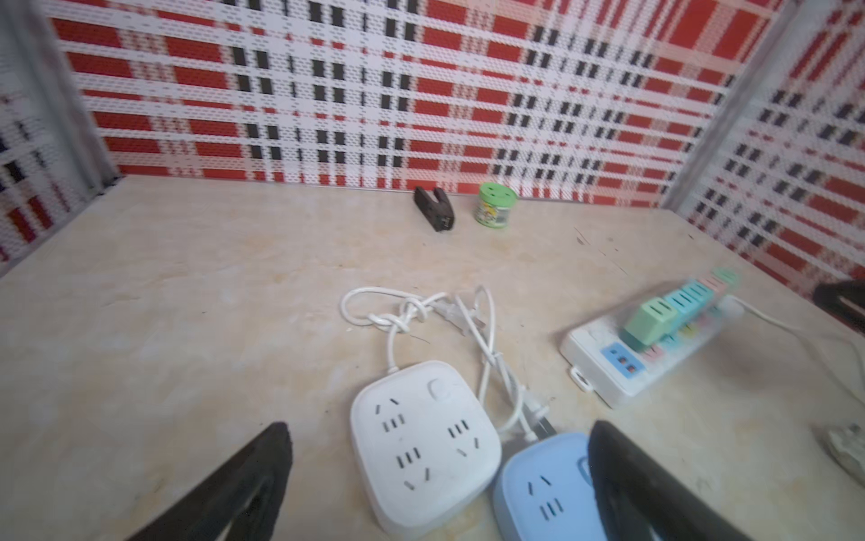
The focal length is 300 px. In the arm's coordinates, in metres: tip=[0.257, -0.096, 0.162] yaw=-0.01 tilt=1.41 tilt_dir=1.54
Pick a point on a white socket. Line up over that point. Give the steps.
White socket: pixel (421, 445)
Going straight down, the gripper lands: below the image
Gap right in the image ~ 0.009 m
Gap up in the image ~ 0.061 m
Image right, in the arm's axes = (cos(yaw), sin(yaw)) = (cos(-0.01), sin(-0.01)) = (1.000, -0.010)
Image up, in the arm's axes = (-sin(yaw), cos(yaw)) = (0.010, 1.000)
Move = gap right * image right + gap up * image up = 0.009 * (1.000, -0.010) + 0.061 * (0.010, 1.000) = (0.010, 0.061) m
New position = tip + move = (0.257, -0.096) + (0.010, 0.061) = (0.267, -0.035) m
Length of the move = sqrt(0.010**2 + 0.061**2) = 0.062 m
Lined up already (within 0.02 m)? 0.062 >= 0.02, so no
